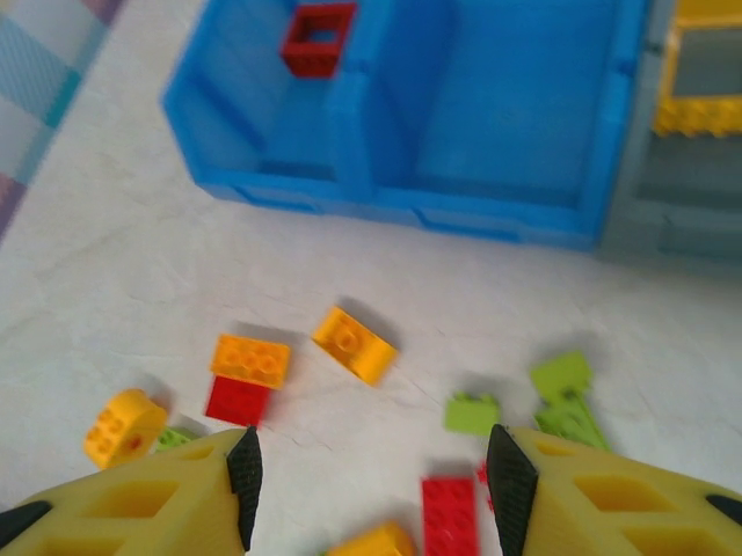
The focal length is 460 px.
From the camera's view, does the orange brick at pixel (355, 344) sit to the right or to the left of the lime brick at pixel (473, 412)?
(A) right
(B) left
(B) left
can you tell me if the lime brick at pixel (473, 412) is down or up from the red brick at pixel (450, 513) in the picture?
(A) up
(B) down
(A) up
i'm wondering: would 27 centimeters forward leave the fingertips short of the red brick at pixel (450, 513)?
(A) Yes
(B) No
(B) No
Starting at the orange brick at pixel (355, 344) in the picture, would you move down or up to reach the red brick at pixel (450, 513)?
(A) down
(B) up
(A) down
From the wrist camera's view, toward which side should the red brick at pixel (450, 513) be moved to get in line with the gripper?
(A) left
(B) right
(A) left
